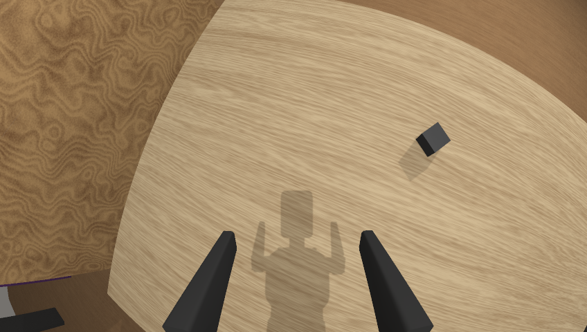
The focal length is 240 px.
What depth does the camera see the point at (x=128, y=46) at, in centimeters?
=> 33.2 centimeters.
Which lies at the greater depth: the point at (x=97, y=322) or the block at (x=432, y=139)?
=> The point at (x=97, y=322).
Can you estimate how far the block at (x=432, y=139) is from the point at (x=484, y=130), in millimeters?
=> 105 millimeters.
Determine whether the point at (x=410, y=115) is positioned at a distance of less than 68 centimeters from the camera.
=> Yes.
